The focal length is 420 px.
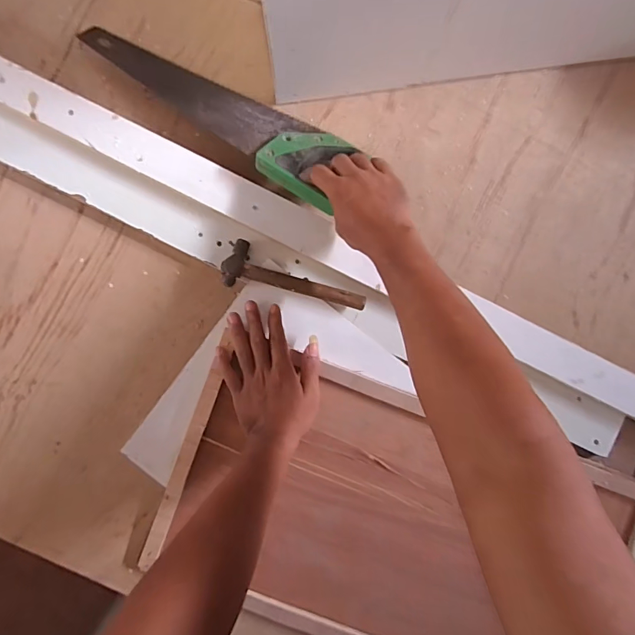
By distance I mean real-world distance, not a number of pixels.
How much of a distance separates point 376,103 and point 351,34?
0.127 metres

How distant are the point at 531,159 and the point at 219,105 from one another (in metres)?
0.441

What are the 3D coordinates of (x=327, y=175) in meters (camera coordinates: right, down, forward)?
(0.011, -0.165, 0.492)

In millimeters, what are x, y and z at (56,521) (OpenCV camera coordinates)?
(-340, 265, 554)

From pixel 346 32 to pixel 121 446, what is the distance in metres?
0.577

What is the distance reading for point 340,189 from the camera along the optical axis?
0.477 metres

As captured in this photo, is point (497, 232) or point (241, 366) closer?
point (241, 366)

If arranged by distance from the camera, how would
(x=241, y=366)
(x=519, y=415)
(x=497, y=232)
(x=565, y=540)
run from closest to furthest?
(x=565, y=540)
(x=519, y=415)
(x=241, y=366)
(x=497, y=232)

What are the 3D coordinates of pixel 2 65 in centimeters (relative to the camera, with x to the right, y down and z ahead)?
(-39.2, -31.4, 53.0)

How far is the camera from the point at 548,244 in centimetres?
60.4

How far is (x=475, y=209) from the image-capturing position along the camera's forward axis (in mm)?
601

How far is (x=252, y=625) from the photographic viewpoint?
0.555 m

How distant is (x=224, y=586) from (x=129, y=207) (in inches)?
17.95

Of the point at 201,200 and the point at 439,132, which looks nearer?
the point at 201,200

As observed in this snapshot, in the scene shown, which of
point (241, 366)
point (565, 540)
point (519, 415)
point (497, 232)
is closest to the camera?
point (565, 540)

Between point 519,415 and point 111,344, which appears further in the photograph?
point 111,344

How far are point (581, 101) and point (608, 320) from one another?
31.8cm

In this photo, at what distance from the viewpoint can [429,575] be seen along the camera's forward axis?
0.573 meters

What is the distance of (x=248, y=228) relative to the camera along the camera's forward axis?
0.557 metres

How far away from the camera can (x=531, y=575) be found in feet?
0.837

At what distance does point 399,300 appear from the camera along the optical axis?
0.423 meters

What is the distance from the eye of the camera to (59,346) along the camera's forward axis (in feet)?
1.850

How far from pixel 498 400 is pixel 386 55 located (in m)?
0.443
